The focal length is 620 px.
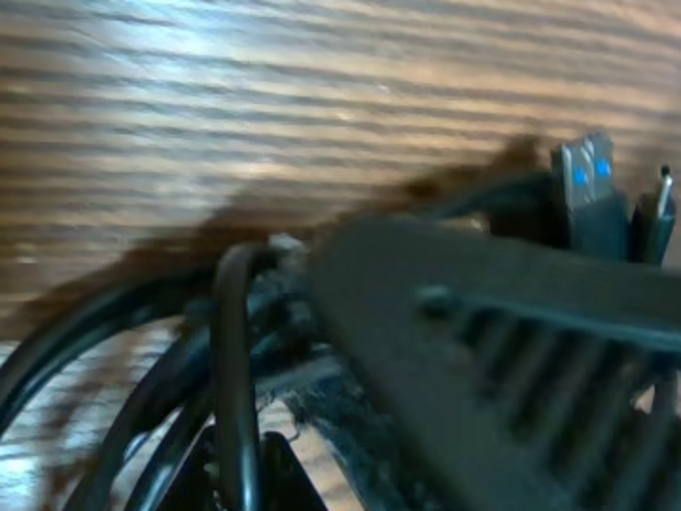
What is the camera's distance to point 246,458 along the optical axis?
78mm

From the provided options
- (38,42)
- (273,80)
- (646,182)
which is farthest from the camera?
(646,182)

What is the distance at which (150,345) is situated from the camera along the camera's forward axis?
11.1 centimetres

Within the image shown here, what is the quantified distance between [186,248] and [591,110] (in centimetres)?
9.6

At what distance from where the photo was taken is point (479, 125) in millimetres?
131

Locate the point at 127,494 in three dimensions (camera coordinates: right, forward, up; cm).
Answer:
(-4.2, 11.7, -4.7)

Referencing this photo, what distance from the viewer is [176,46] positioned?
0.096 metres

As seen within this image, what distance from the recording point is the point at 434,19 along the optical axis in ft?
0.387

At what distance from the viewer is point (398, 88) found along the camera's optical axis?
0.119 meters

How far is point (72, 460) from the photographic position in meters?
0.111

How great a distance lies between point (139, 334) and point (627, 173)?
0.394 ft

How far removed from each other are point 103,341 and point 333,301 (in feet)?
0.144

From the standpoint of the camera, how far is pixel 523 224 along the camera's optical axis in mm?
142

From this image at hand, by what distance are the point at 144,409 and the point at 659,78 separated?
0.135m

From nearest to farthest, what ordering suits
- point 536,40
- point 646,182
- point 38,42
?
point 38,42
point 536,40
point 646,182

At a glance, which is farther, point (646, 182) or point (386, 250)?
point (646, 182)

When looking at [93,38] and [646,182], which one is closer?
[93,38]

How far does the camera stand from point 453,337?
9.3 centimetres

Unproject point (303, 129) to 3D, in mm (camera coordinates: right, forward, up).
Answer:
(-7, 112, 23)

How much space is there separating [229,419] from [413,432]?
0.025m

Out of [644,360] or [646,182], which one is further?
[646,182]

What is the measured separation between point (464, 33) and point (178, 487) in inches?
3.82

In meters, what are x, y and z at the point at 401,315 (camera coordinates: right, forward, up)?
(0.009, 0.093, -0.009)
